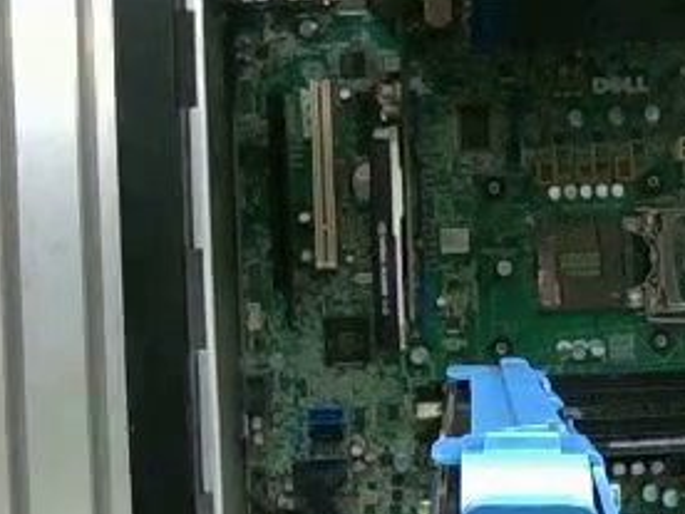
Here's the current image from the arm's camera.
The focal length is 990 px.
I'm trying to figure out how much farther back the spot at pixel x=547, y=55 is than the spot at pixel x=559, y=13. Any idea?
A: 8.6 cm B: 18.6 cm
A
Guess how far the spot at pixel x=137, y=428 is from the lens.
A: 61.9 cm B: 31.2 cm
B
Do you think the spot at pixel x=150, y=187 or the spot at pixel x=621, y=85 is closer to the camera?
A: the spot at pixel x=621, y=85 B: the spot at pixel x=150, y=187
B
